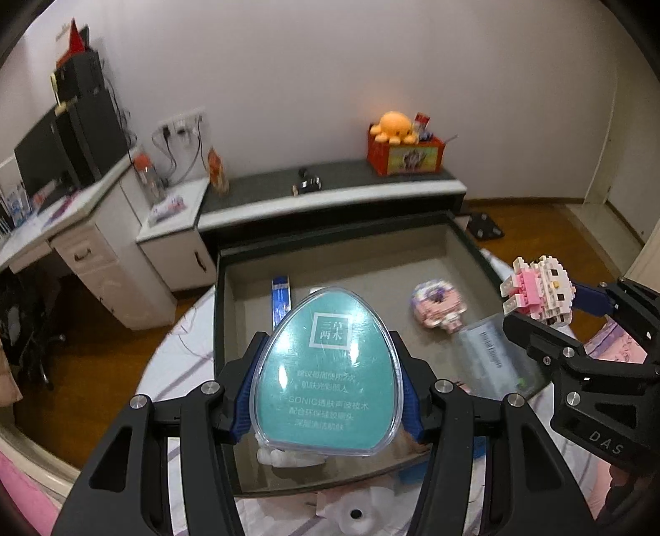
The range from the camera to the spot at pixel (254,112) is 95 cm.
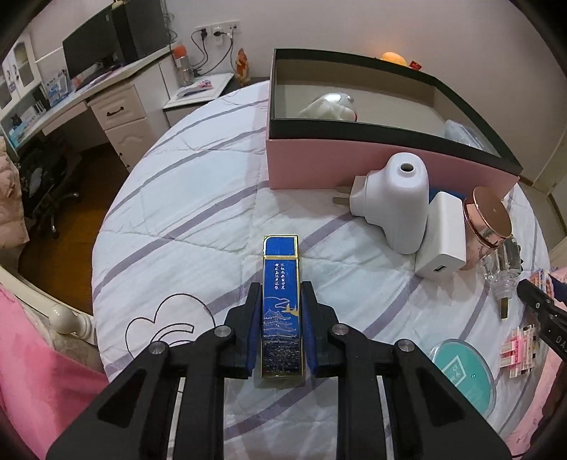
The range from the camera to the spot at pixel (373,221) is 13 cm.
